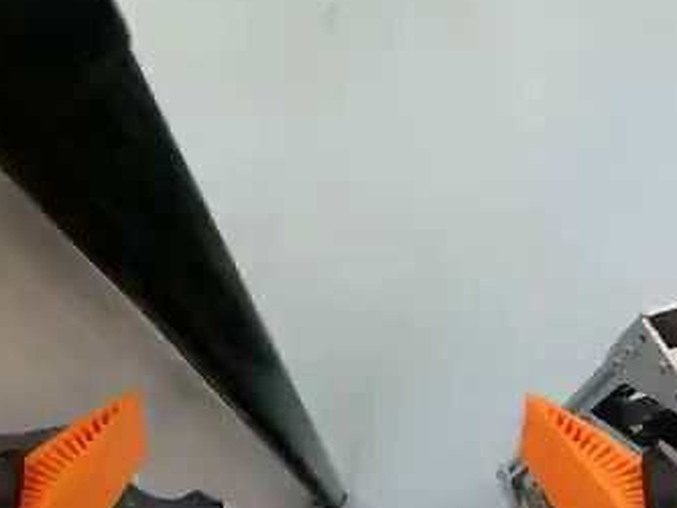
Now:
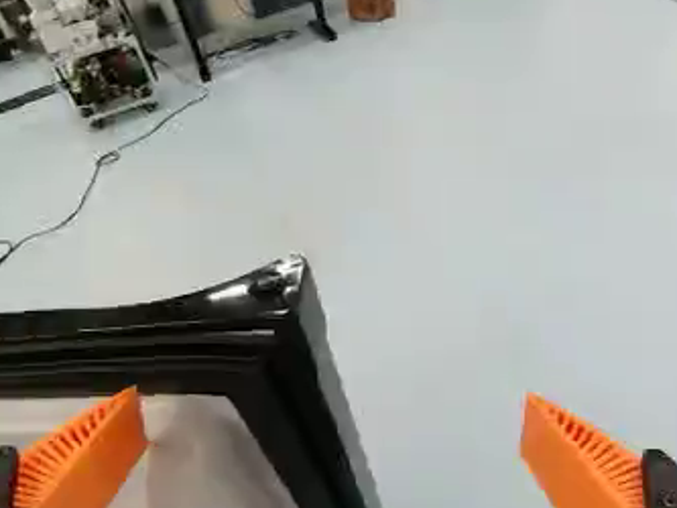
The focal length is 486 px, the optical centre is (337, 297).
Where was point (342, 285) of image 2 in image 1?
[375, 95]
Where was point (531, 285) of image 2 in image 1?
[576, 142]
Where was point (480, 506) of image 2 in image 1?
[443, 336]
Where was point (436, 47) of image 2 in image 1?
out of view
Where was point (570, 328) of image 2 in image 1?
[598, 195]
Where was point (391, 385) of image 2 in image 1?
[394, 208]
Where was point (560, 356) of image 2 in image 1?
[575, 220]
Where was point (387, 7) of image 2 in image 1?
out of view
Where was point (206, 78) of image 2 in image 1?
out of view
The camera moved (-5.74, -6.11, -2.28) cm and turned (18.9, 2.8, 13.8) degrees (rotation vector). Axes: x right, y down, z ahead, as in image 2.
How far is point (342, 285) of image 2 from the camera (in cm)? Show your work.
Same point in image 1: (375, 95)
Lens distortion: small
Without the rotation = (375, 95) rotated by (-18.9, -2.8, -13.8) degrees = (322, 264)
Shift in y = 264 - 285 = -21 px
Pixels from centre = 264 - 297 = -33 px
Depth = (focal length * move down - pixels from centre * move ahead) / shift = (486 * (-6.11) - (-33) * (-2.28)) / (-21) = (-2969.46 - 75.24) / (-21) = -3044.7 / (-21) = 145.0 cm
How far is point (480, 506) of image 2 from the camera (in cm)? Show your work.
Same point in image 1: (443, 336)
Lens distortion: small
Without the rotation = (443, 336) rotated by (-18.9, -2.8, -13.8) degrees = (452, 479)
Shift in x = 452 - 480 = -28 px
Pixels from centre = 452 - 337 = 115 px
Depth = (focal length * move right - pixels from centre * move ahead) / shift = (486 * (-5.74) - 115 * (-2.28)) / (-28) = (-2789.64 - (-262.2)) / (-28) = -2527.44 / (-28) = 90.3 cm
